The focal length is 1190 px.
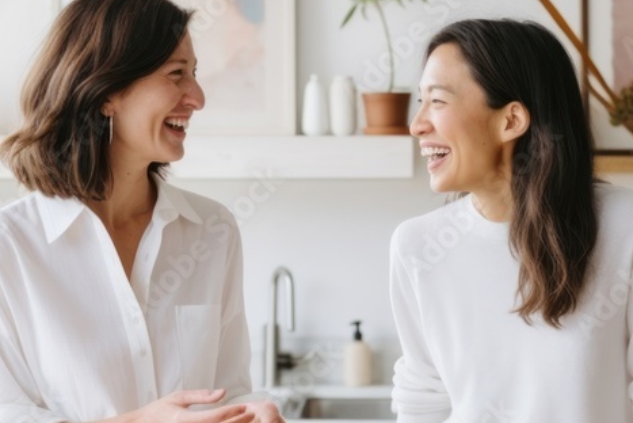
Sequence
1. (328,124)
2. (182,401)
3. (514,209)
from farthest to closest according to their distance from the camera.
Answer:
(328,124)
(514,209)
(182,401)

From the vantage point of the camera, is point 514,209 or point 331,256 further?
point 331,256

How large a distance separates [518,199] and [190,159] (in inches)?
65.2

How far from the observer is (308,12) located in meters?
3.58

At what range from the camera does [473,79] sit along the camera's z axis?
183cm

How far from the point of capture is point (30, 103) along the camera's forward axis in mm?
1826

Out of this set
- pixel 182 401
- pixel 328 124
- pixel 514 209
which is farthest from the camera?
pixel 328 124

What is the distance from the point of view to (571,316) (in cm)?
172

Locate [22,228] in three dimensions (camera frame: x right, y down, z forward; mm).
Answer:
(-431, 25, 1742)

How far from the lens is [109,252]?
1.75 metres

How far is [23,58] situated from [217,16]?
0.60m

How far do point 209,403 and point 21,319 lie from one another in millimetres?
341

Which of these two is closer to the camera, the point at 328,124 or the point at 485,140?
the point at 485,140

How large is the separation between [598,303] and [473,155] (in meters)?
0.29

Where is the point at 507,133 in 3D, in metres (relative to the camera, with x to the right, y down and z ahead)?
(0.29, -0.12, 1.82)

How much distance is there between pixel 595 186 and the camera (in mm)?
1813

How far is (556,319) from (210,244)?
1.79 feet

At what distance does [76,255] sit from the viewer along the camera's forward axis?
5.76 feet

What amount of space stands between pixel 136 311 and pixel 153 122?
289mm

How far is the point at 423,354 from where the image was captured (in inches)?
73.7

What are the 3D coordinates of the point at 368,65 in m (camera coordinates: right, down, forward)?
(0.15, -0.44, 3.57)

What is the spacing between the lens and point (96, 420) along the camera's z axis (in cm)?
163
